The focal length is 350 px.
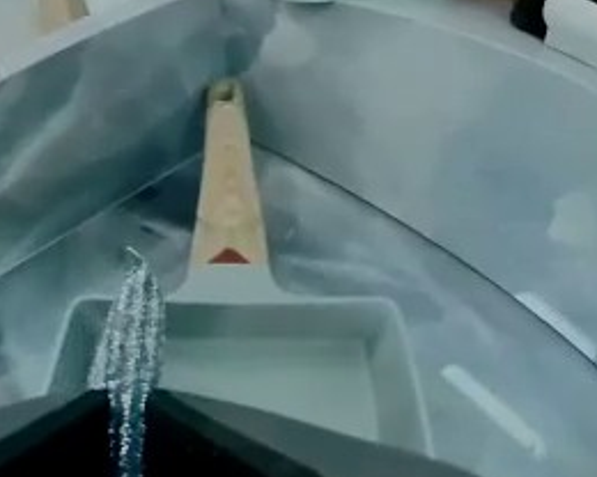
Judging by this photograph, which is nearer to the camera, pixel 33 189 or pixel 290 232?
pixel 33 189

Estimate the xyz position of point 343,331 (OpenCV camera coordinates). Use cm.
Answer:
(2.4, 4.7, 18.8)

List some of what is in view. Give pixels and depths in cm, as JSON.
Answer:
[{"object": "pan", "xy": [322, 370], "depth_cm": 18.5}, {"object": "scrubber", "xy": [129, 386], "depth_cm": 9.8}]

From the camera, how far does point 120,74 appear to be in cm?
18.7

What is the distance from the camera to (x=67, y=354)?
5.39 inches

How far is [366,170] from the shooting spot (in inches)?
9.90

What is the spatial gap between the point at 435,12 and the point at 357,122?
0.08 meters

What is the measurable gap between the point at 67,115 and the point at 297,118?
0.16 metres

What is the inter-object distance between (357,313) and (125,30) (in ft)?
0.68

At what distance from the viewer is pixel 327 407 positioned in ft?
0.57

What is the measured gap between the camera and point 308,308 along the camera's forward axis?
0.567ft

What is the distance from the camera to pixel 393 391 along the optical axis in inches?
6.64

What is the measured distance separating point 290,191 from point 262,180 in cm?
2.4

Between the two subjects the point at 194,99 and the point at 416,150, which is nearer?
the point at 416,150

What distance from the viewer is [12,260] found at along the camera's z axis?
0.603 ft

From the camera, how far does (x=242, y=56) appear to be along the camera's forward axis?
24.7cm

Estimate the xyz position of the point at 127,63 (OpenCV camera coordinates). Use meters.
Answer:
(-0.100, -0.115, 0.187)

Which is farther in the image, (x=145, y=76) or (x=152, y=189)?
(x=152, y=189)
